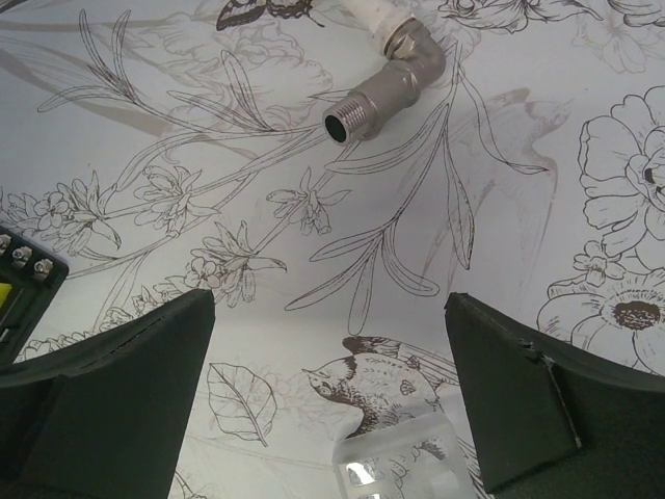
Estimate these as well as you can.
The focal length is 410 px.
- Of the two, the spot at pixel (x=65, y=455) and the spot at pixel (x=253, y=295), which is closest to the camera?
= spot at pixel (x=65, y=455)
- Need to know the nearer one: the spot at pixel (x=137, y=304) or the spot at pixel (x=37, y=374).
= spot at pixel (x=37, y=374)
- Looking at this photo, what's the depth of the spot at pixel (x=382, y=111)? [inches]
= 7.8
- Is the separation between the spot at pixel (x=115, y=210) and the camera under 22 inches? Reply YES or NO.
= YES
